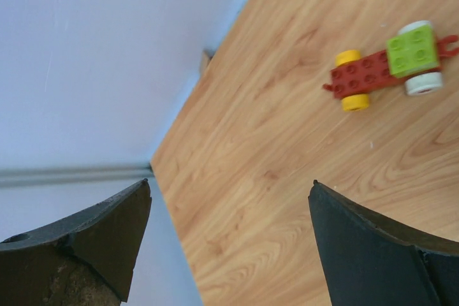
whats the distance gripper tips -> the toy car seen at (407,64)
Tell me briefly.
Estimated at 194 millimeters.
